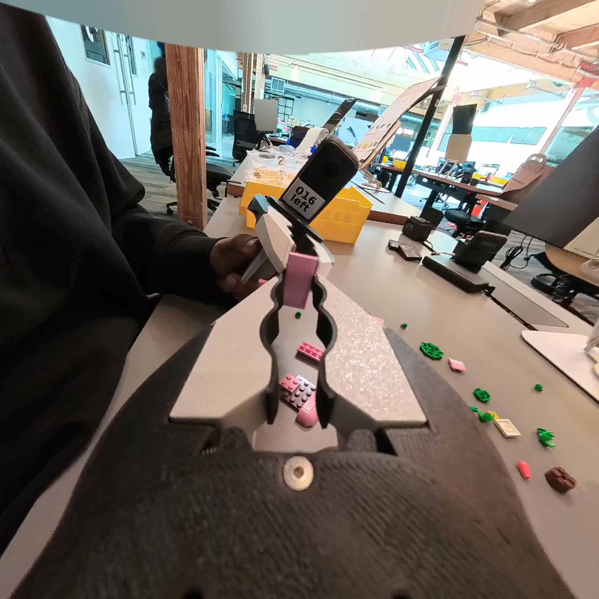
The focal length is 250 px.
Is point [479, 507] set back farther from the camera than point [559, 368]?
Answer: no
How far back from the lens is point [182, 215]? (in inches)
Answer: 75.3
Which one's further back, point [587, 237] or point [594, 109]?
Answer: point [594, 109]
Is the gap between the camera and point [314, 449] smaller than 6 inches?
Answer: no
